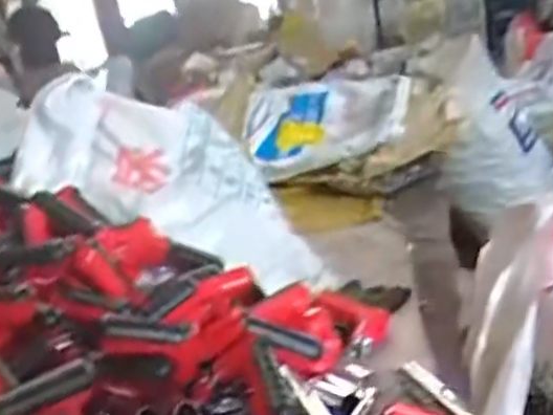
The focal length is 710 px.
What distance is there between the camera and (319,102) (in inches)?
76.35

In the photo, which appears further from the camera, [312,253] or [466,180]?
[466,180]

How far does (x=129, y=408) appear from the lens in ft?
2.448

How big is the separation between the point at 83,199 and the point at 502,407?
652mm

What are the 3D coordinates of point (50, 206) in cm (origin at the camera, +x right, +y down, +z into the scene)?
(-30.6, -0.1, 95.5)

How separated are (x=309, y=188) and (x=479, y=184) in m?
0.593

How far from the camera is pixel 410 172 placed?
161.9 centimetres

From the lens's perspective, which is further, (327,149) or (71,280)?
(327,149)

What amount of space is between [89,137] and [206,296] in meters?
0.497

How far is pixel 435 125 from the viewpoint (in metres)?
1.780

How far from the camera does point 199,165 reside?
1161 mm

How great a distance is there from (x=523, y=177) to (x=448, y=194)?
1.513 ft

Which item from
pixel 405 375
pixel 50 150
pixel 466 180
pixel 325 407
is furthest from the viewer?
pixel 466 180

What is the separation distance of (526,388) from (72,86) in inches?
35.15

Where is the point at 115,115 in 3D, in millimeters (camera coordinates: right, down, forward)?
(-309, -176, 1357)

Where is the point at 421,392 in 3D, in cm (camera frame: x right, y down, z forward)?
(15.6, 19.8, 77.3)

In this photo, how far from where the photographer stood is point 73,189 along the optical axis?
107.8 centimetres

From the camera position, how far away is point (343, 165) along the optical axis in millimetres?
1670

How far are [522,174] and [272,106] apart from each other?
2.791 feet

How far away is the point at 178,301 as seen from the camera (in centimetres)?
83.9

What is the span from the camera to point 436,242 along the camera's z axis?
4.056 ft

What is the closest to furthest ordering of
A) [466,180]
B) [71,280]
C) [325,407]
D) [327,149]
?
[325,407], [71,280], [327,149], [466,180]

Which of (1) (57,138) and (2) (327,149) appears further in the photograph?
(2) (327,149)
